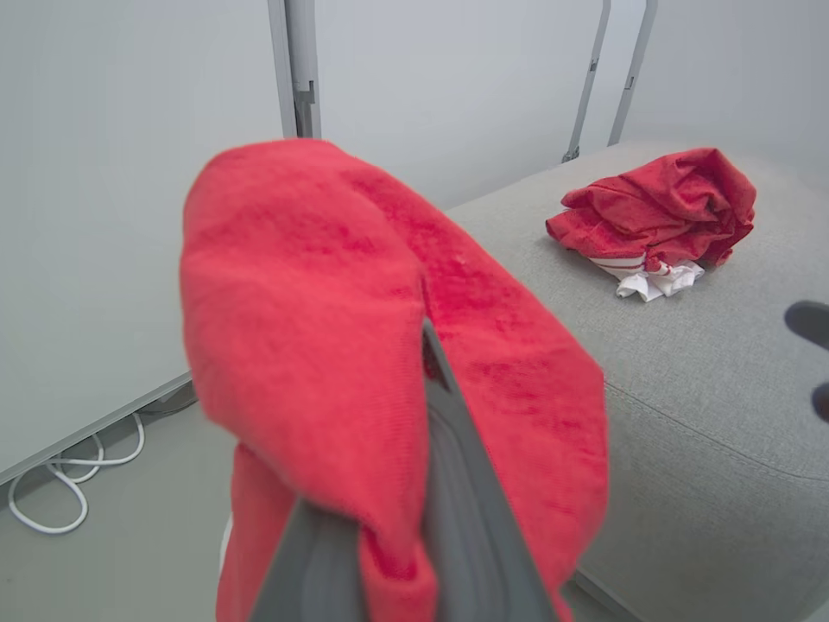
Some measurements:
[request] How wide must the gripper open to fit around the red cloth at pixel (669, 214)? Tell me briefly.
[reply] About 0.101 m, judging by the image.
